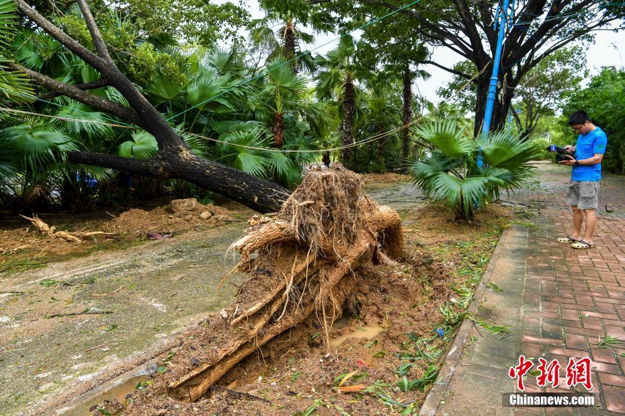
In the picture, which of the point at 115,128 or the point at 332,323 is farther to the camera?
the point at 115,128

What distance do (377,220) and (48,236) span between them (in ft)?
18.6

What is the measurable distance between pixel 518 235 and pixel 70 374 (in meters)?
6.05

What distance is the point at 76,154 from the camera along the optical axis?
6.67 m

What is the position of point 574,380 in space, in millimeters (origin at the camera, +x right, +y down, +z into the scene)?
(1614, 1058, 2311)

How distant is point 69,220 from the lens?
7668mm

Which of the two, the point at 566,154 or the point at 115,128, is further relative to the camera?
the point at 115,128

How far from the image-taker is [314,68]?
1800 centimetres

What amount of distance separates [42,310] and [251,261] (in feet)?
7.88

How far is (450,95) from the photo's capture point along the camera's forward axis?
59.5 feet

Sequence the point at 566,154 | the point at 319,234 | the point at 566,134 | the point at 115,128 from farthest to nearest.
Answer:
the point at 566,134 > the point at 115,128 > the point at 566,154 > the point at 319,234

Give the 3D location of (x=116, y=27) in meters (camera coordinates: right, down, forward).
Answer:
(-3.88, -3.56, 7.43)

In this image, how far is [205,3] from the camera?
918 cm

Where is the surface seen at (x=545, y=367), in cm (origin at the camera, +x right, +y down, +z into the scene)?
(150, 103, 242)

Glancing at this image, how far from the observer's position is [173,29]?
8602 millimetres

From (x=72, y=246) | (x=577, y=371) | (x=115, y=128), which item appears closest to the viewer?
(x=577, y=371)

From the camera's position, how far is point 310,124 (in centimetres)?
1216

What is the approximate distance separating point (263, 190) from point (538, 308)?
405 centimetres

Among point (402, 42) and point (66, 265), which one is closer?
point (66, 265)

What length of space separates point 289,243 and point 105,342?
175 centimetres

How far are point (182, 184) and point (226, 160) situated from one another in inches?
67.2

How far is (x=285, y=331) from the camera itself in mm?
3176

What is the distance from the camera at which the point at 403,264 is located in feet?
15.7
